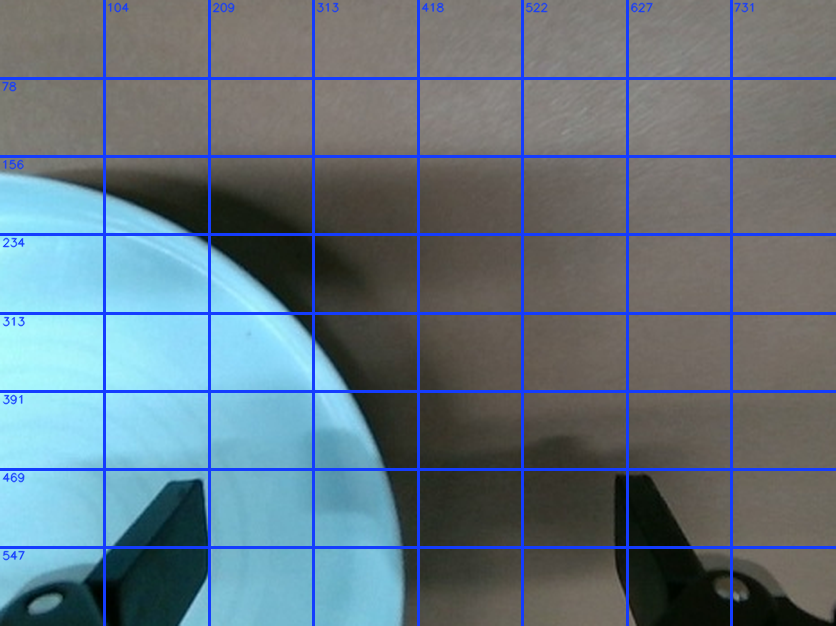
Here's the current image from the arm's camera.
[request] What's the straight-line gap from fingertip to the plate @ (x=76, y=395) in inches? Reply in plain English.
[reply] Measured from the fingertips, the plate @ (x=76, y=395) is 3.3 inches away.
